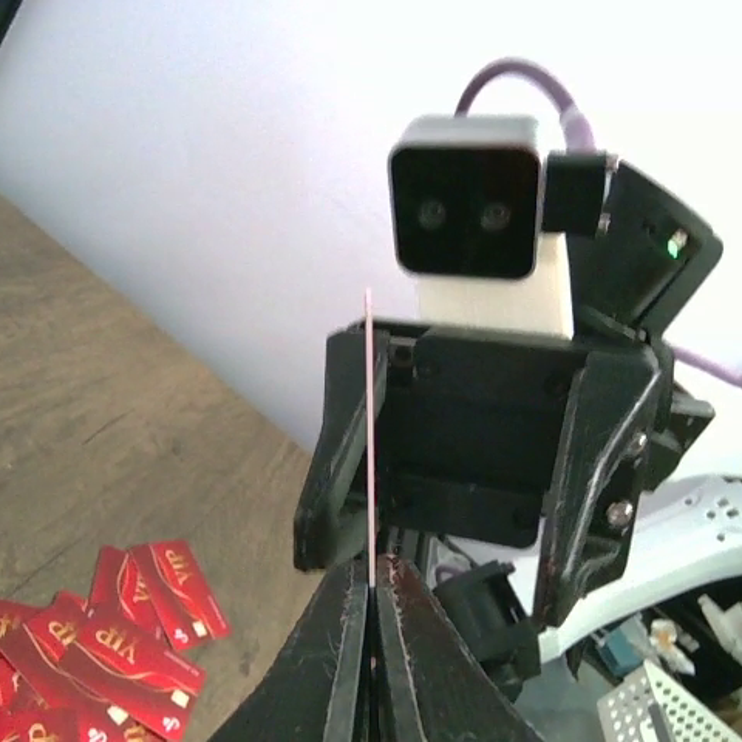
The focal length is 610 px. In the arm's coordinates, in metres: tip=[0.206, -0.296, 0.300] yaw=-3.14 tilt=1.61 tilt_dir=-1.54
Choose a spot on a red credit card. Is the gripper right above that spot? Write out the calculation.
Red credit card: pixel (187, 611)
Spot straight below the gripper: below the image
Offset right in the image ≈ 0.056 m
Offset up in the image ≈ 0.266 m
Image right, in the arm's axes = (cos(yaw), sin(yaw)) = (cos(-3.14), sin(-3.14)) = (-1.000, -0.002)
Image up, in the arm's axes = (-sin(yaw), cos(yaw)) = (0.002, -1.000)
Move = offset right × image right + offset up × image up = 0.056 × (-1.000, -0.002) + 0.266 × (0.002, -1.000) = (-0.055, -0.266) m
New position = tip + move = (0.206, -0.296) + (-0.055, -0.266) = (0.151, -0.562) m
Length of the move = √((-0.055)² + (-0.266)²) = 0.272 m
Lined up (within 0.02 m)? 0.272 ≥ 0.02, so no
